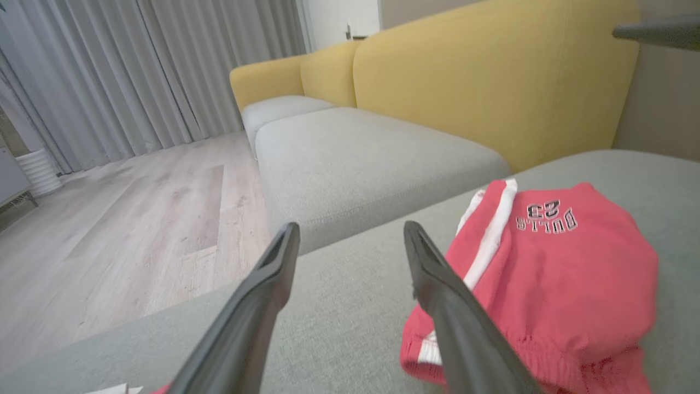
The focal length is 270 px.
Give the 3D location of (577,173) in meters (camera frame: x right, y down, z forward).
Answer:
(0.375, -0.059, 0.430)

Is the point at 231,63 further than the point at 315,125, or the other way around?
the point at 231,63

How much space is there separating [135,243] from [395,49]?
1.43 m

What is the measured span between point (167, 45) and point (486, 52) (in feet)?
10.64

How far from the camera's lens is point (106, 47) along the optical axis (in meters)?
2.47

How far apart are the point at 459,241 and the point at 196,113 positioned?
349.6cm

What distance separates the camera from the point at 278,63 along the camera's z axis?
7.848 feet

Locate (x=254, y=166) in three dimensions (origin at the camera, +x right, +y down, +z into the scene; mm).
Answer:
(-692, -310, 1917)

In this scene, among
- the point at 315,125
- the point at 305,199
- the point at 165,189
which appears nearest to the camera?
the point at 305,199

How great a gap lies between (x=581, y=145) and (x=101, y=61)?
148.94 inches

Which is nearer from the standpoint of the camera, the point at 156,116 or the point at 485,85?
the point at 485,85

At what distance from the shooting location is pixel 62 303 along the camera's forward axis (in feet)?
2.98

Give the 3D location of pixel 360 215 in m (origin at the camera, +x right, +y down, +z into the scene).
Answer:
(0.019, 0.013, 0.528)

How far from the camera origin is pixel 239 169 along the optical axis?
6.225 ft

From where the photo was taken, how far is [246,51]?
2.94 m

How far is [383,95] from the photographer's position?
1.22 meters

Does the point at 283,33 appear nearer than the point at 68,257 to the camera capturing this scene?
No

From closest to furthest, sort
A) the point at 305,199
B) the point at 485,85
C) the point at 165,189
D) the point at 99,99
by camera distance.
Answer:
the point at 305,199
the point at 485,85
the point at 165,189
the point at 99,99

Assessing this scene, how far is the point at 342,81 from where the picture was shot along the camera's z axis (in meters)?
1.57

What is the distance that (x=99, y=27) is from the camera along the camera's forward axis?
7.846 feet

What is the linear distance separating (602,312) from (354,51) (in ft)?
5.17

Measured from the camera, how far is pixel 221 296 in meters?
0.30

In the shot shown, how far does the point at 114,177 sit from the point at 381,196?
109.93 inches
